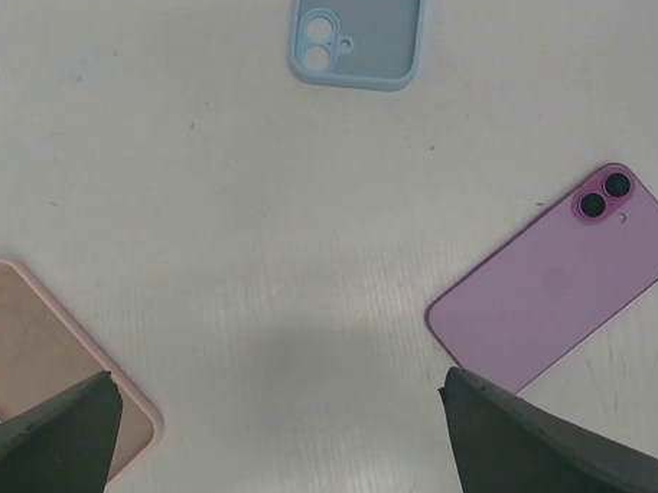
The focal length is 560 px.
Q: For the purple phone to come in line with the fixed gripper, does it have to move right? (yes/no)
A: No.
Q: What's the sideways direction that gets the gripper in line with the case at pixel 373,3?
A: Right.
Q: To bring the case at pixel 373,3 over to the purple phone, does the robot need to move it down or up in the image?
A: Down.
